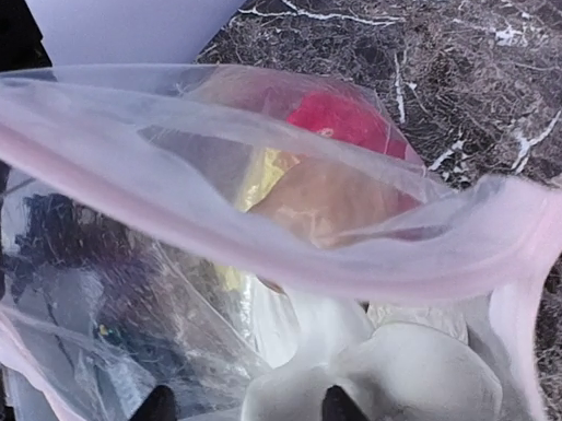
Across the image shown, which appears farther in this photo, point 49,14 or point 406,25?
point 49,14

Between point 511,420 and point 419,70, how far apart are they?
1.011ft

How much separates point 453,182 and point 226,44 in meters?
0.392

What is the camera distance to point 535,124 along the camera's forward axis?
0.255 metres

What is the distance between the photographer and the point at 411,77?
333mm

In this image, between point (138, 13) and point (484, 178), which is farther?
point (138, 13)

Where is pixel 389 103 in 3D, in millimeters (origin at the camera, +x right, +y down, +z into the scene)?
(104, -101, 338)

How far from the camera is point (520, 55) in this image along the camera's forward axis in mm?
275

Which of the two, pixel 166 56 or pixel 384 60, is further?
pixel 166 56

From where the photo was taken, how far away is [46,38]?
1.416ft

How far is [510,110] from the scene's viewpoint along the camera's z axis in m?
0.271

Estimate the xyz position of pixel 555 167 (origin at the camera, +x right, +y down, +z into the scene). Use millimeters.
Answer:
(215, -33, 237)

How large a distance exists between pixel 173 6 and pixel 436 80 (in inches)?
16.50

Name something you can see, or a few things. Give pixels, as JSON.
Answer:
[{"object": "zipper strip", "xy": [128, 202]}]

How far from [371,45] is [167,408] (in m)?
0.389

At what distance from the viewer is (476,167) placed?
27.5cm

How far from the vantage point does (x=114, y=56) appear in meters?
0.509

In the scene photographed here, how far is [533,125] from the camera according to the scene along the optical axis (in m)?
0.256
